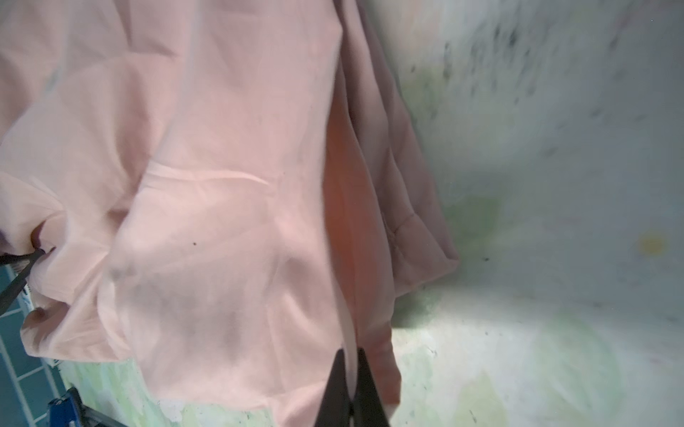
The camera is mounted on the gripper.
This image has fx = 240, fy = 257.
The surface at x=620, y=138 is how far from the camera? ~3.2 in
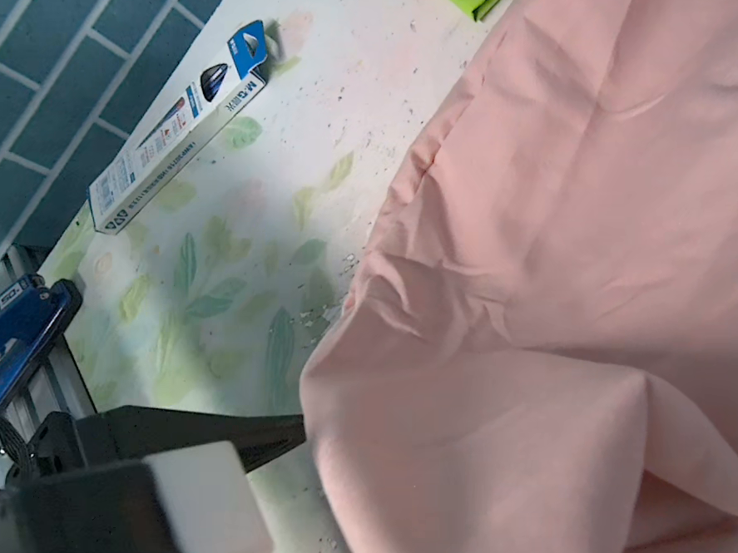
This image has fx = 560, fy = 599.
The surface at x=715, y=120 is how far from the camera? ~7.5 in
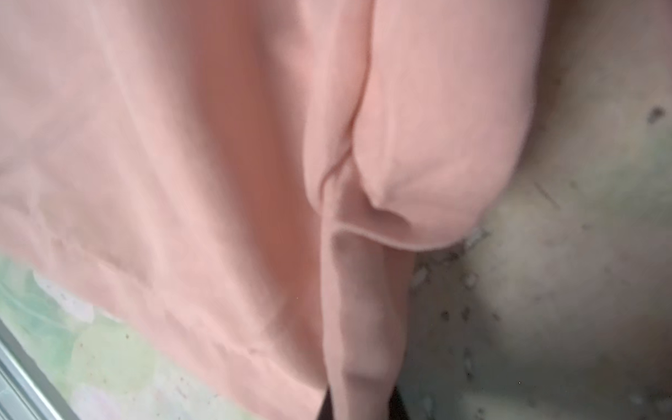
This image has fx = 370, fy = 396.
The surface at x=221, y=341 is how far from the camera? ~4.7 in
